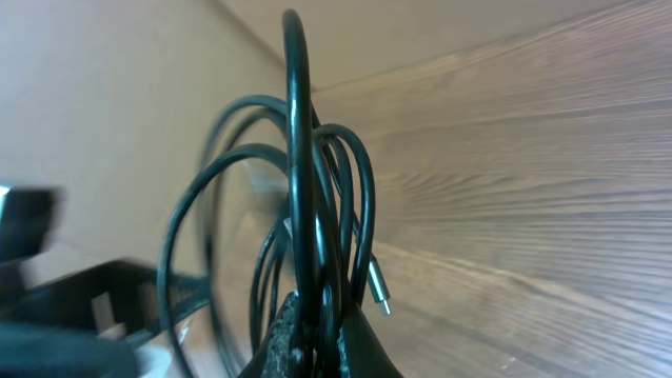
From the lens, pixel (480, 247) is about 0.413 metres away.
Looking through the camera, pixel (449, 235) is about 0.451 metres away.
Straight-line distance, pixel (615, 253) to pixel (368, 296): 0.295 metres.
